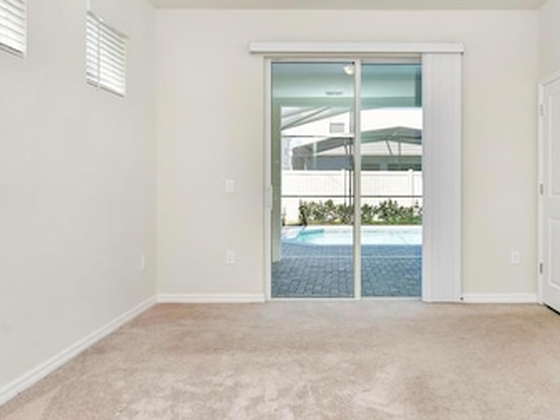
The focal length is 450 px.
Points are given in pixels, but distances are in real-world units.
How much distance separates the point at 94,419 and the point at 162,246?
2.23 m

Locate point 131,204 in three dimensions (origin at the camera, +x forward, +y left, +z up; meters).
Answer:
(3.84, 1.17, 0.05)

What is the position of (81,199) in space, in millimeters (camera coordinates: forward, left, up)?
(3120, 1257, 72)

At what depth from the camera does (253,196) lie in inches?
169

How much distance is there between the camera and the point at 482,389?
7.70 ft

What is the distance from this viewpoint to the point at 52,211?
9.29ft

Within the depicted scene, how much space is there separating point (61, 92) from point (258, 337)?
2040mm

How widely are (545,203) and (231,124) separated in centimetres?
293

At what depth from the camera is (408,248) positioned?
4444 mm

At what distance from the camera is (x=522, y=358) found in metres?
2.71

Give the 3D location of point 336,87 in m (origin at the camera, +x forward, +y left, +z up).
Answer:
(4.37, -0.58, 1.20)

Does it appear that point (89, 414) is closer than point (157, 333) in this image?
Yes

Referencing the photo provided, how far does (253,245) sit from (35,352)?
1.97 m

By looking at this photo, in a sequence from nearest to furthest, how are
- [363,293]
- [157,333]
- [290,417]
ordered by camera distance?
[290,417]
[157,333]
[363,293]

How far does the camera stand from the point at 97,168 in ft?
10.9

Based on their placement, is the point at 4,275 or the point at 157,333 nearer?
the point at 4,275

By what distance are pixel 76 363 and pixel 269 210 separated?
2021 millimetres

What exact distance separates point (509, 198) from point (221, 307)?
2819 millimetres

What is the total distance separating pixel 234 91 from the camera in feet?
14.0

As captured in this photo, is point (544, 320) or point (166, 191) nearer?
point (544, 320)

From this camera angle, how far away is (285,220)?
4.62 m

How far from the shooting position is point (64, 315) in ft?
9.77

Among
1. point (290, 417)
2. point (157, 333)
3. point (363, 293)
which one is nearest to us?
point (290, 417)
